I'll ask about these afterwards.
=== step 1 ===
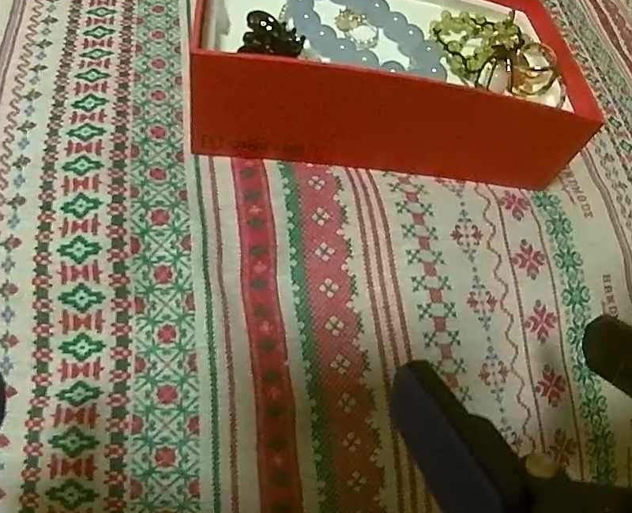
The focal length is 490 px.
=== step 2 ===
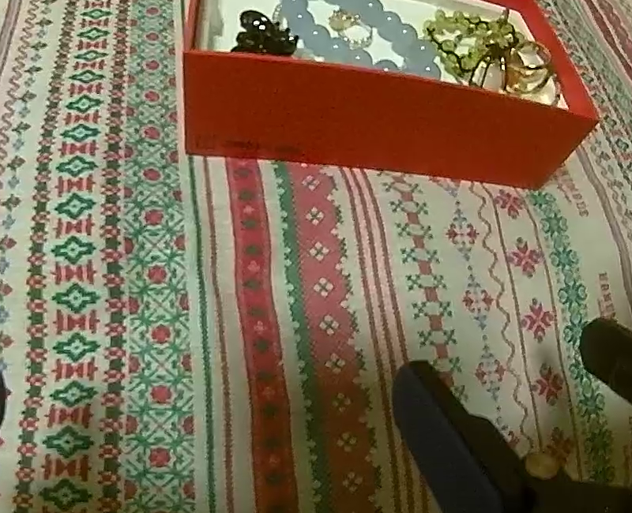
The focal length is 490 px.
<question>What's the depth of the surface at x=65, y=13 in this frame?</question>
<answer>approximately 213 millimetres</answer>
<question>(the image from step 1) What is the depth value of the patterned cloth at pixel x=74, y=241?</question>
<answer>approximately 164 millimetres</answer>
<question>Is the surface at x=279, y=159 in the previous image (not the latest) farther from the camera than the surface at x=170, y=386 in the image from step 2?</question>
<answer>yes</answer>
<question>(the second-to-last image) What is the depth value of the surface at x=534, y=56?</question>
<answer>approximately 213 millimetres</answer>
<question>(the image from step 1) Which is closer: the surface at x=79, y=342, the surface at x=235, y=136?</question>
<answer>the surface at x=79, y=342</answer>
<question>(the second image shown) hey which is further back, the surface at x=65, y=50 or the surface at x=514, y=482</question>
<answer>the surface at x=65, y=50</answer>
